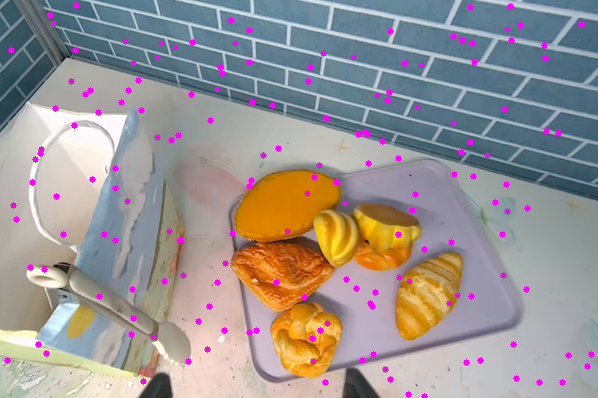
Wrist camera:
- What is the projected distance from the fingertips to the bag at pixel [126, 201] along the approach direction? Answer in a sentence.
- I'd say 210 millimetres.
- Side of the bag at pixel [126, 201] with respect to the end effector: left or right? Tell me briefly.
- Easy: left.
